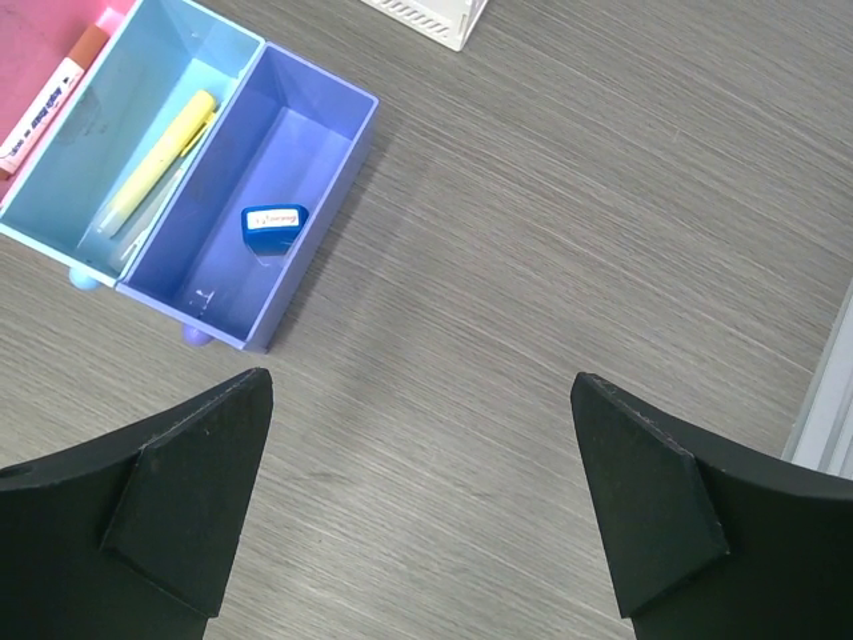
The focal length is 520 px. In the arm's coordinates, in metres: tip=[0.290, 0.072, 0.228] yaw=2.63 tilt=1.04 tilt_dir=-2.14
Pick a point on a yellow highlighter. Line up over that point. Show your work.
Yellow highlighter: at (184, 132)
Spot straight below the gripper: (392, 397)
Offset right in the picture: about -0.141 m
Offset up in the picture: about 0.172 m
Picture right, in the arm's axes = (cos(yaw), sin(yaw)) = (cos(2.63), sin(2.63)) = (-0.872, 0.490)
Picture up, in the arm's axes = (-sin(yaw), cos(yaw)) = (-0.490, -0.872)
Move = offset right * picture right + offset up * picture up = -0.141 * (-0.872, 0.490) + 0.172 * (-0.490, -0.872) = (0.039, -0.219) m
Target = tip + move = (0.290, 0.072) + (0.039, -0.219) = (0.329, -0.147) m
Distance to move = sqrt(0.039^2 + (-0.219)^2) = 0.222 m
Lined up before moving (within 0.02 m)? 0.222 >= 0.02, so no
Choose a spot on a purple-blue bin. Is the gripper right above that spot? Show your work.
Purple-blue bin: at (291, 139)
Spot straight below the gripper: (392, 397)
Offset right in the picture: about -0.075 m
Offset up in the picture: about 0.181 m
Picture right, in the arm's axes = (cos(yaw), sin(yaw)) = (cos(2.63), sin(2.63)) = (-0.872, 0.490)
Picture up, in the arm's axes = (-sin(yaw), cos(yaw)) = (-0.490, -0.872)
Move = offset right * picture right + offset up * picture up = -0.075 * (-0.872, 0.490) + 0.181 * (-0.490, -0.872) = (-0.023, -0.195) m
Target = tip + move = (0.290, 0.072) + (-0.023, -0.195) = (0.267, -0.123) m
Distance to move = sqrt((-0.023)^2 + (-0.195)^2) = 0.196 m
Lined up (within 0.02 m)? 0.196 >= 0.02, so no
